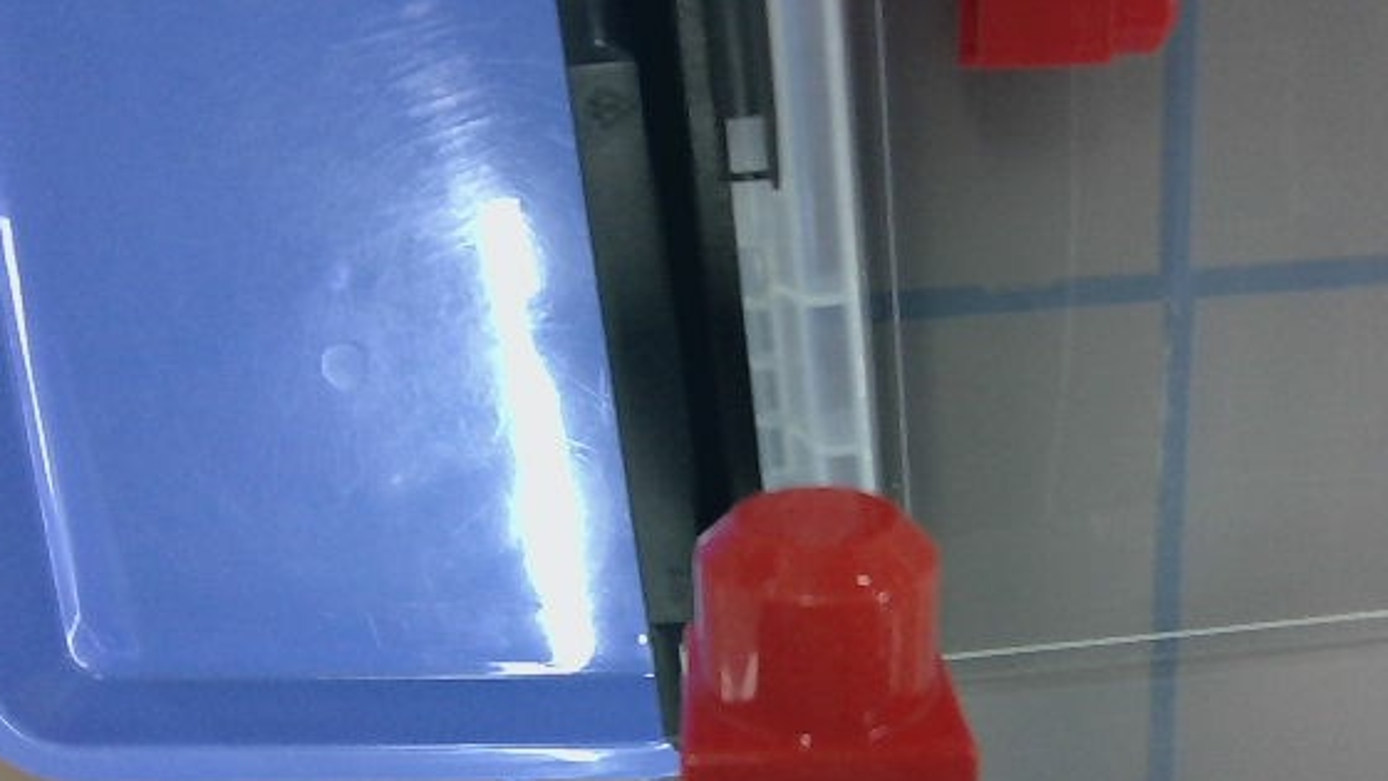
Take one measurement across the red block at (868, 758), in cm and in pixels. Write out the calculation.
Real size ≈ 3.0 cm
Edge pixels: (685, 758), (977, 758)
Size in pixels = 977 - 685 = 292 px
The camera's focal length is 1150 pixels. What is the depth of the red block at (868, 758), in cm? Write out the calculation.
Depth = focal length * real size / size in pixels = 1150 * 3.0 / 292 = 11.8 cm
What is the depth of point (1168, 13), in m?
0.32
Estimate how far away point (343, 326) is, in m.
0.37
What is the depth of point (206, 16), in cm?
34.0
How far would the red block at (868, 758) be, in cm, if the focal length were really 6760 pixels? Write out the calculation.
Depth = focal length * real size / size in pixels = 6760 * 3.0 / 292 = 69.5 cm
